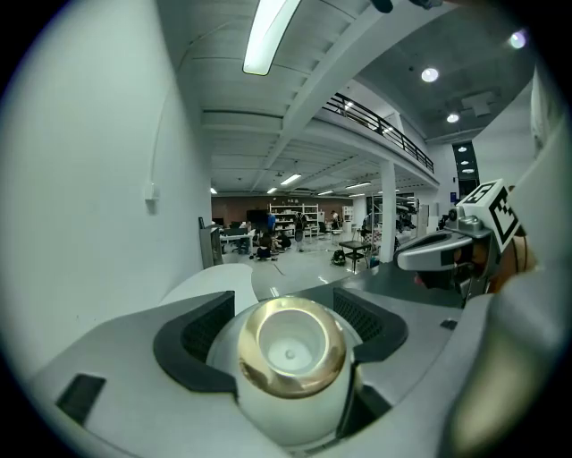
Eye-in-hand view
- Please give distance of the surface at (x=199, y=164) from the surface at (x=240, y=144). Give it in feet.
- 4.0 ft
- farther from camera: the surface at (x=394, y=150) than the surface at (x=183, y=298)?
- yes
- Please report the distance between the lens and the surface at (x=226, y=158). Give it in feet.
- 9.6 ft
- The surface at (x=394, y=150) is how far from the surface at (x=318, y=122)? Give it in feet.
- 7.3 ft
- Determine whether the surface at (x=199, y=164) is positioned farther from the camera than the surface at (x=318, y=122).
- no
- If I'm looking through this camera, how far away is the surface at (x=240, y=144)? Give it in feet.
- 7.8 ft
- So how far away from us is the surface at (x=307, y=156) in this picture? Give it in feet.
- 10.4 ft
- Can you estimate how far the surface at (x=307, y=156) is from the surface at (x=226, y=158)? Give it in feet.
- 6.6 ft
